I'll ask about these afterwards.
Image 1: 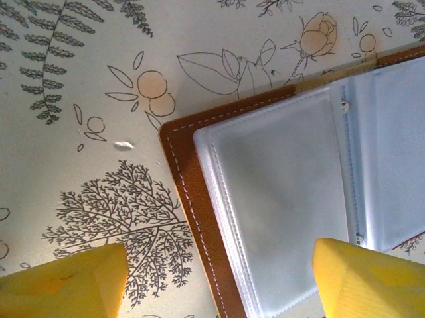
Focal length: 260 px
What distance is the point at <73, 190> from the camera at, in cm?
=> 9.4 centimeters
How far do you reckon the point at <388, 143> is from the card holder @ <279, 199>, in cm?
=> 6.3 centimeters
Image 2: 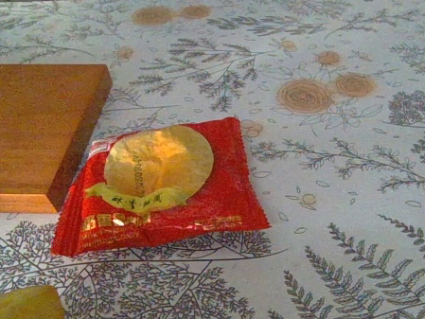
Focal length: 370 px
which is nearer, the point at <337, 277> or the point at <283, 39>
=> The point at <337, 277>
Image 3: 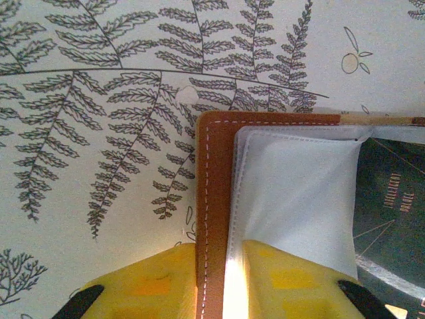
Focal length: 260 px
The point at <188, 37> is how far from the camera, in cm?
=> 8.0 centimeters
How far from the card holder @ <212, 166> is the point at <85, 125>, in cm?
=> 4.2 centimeters
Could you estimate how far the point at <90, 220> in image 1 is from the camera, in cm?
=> 9.9 centimeters
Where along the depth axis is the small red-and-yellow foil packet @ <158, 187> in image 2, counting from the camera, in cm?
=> 19.5 centimeters
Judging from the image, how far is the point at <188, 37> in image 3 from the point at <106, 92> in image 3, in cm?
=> 3.0 centimeters
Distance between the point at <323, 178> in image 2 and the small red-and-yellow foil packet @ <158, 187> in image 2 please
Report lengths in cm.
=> 9.6 centimeters
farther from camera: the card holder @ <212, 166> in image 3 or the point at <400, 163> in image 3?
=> The point at <400, 163> in image 3
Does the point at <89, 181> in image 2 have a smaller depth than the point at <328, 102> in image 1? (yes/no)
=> No
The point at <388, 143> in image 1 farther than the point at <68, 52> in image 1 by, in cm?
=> 3.6 centimeters
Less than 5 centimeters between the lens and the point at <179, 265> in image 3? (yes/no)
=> No
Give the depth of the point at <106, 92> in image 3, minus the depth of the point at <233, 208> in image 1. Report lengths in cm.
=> -2.3 centimeters
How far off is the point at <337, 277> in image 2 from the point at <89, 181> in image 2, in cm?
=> 13.6 centimeters
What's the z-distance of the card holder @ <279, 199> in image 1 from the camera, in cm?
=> 10.4 centimeters
